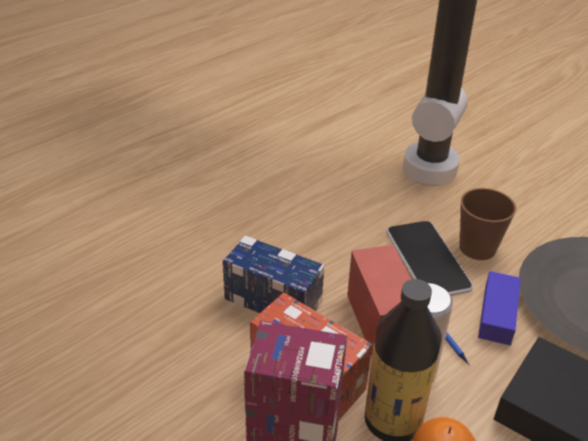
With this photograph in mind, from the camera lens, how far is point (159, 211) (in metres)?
1.135

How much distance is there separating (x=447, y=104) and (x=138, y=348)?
593mm

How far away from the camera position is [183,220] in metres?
1.121

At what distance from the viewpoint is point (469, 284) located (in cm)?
101.2

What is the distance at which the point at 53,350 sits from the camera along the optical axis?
2.999 ft

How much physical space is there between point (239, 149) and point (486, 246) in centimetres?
47.3

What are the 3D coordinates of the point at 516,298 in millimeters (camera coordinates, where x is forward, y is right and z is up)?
(962, 298, -104)

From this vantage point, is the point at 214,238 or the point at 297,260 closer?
the point at 297,260

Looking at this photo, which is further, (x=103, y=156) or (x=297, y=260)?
(x=103, y=156)

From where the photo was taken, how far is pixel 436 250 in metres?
1.066

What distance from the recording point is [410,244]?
1.075 metres

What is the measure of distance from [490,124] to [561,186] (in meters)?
0.211

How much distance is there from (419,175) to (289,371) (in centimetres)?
59.5

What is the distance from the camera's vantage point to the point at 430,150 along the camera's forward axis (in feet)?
3.876

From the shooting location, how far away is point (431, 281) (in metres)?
1.015

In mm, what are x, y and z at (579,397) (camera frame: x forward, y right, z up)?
(822, 326, -202)
